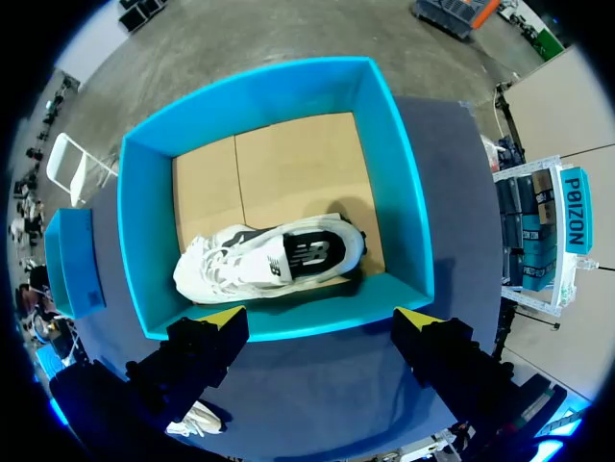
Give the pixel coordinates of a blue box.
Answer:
(77, 265)

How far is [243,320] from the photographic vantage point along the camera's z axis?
101mm

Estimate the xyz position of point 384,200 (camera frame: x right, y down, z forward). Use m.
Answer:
(0.090, -0.051, 0.271)

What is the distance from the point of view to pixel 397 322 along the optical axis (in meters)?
0.10

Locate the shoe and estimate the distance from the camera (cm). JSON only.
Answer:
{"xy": [274, 261], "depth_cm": 21.9}

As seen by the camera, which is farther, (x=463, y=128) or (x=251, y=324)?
(x=463, y=128)

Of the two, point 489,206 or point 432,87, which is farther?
point 432,87

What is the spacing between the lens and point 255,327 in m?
0.20

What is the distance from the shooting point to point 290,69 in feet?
0.59

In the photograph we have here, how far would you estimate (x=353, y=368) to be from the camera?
327 mm

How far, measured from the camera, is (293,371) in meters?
0.32

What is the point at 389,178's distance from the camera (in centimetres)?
23.8

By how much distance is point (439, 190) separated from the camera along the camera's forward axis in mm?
325

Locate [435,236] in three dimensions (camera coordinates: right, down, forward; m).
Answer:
(0.209, -0.001, 0.328)

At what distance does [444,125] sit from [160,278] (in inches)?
23.66

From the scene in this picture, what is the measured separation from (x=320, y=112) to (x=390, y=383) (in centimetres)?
54.8

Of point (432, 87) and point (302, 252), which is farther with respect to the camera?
point (432, 87)

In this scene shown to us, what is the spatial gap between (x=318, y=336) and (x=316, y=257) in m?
0.15

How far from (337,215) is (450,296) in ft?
0.91
